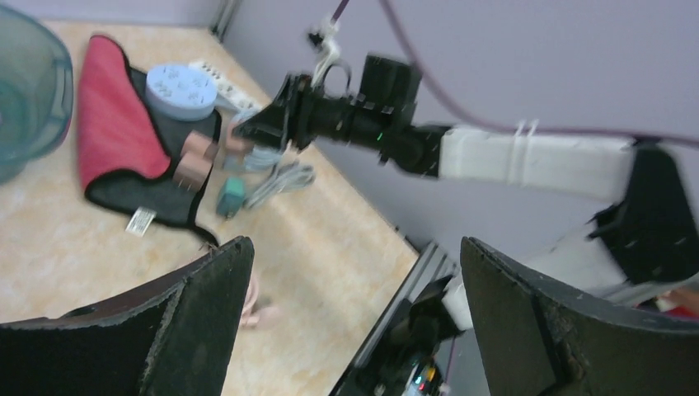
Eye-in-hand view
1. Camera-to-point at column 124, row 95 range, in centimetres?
53.2 cm
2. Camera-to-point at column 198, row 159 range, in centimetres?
52.4 cm
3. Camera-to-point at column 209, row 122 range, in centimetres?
62.1 cm
